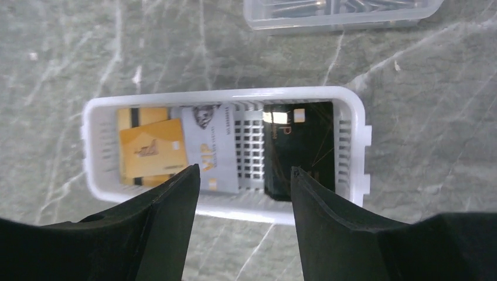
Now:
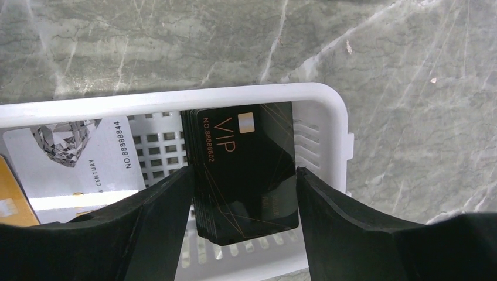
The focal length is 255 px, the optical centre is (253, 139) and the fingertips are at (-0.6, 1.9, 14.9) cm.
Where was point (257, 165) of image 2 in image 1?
[304, 144]
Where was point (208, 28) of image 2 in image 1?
[287, 58]
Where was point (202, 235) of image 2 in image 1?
[266, 192]
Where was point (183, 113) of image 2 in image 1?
[264, 107]
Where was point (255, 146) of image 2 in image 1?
[304, 132]
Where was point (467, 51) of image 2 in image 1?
out of view
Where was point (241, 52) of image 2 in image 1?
[306, 72]
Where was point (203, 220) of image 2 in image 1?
[267, 182]
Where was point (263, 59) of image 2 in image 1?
[322, 76]
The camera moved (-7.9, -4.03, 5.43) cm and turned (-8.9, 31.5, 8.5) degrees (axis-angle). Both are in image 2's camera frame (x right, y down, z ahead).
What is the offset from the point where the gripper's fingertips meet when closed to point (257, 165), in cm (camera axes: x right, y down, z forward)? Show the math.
In image 1: (304, 144)
Lens distortion: small
Corrected for the turn = (304, 144) rotated by (8.9, -31.5, -8.5) degrees = (156, 106)
Disparity in x = 156 − 257 = -101 px
Pixels from centre = 156 − 253 = -97 px
Depth = (focal length × move right − pixels from centre × move ahead) / disparity = (255 × (-7.9) − (-97) × 5.43) / (-101) = (-2014.5 − (-526.71)) / (-101) = -1487.79 / (-101) = 14.7 cm
Right of the camera = (x − centre x) × depth / focal length = (257 − 253) × 14.7 / 255 = 0.2 cm
Down from the camera = (y − centre y) × depth / focal length = (165 − 139) × 14.7 / 255 = 1.5 cm
From the fingertips = (right, down, depth) − fingertips = (0.2, 1.5, 14.7) − (-0.6, 1.9, 14.9) = (0.8, -0.4, -0.2) cm
Would the fingertips close on that exact spot? yes
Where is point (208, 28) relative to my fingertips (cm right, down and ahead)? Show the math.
In image 1: (287, 58)
Lens distortion: small
Corrected for the turn = (287, 58) rotated by (8.9, -31.5, -8.5) degrees = (118, 7)
Disparity in x = 118 − 208 = -90 px
Pixels from centre = 118 − 253 = -135 px
Depth = (focal length × move right − pixels from centre × move ahead) / disparity = (255 × (-7.9) − (-135) × 5.43) / (-90) = (-2014.5 − (-733.05)) / (-90) = -1281.45 / (-90) = 14.2 cm
Right of the camera = (x − centre x) × depth / focal length = (208 − 253) × 14.2 / 255 = -2.5 cm
Down from the camera = (y − centre y) × depth / focal length = (28 − 139) × 14.2 / 255 = -6.2 cm
From the fingertips = (right, down, depth) − fingertips = (-2.5, -6.2, 14.2) − (-0.6, 1.9, 14.9) = (-1.9, -8.1, -0.7) cm
Would the fingertips close on that exact spot? no
